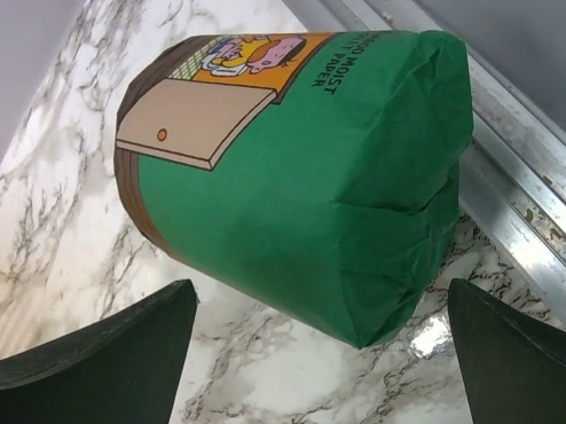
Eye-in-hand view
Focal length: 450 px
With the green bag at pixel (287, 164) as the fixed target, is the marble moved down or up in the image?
up
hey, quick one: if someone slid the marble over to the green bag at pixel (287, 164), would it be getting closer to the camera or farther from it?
closer
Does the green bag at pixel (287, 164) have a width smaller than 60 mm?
no
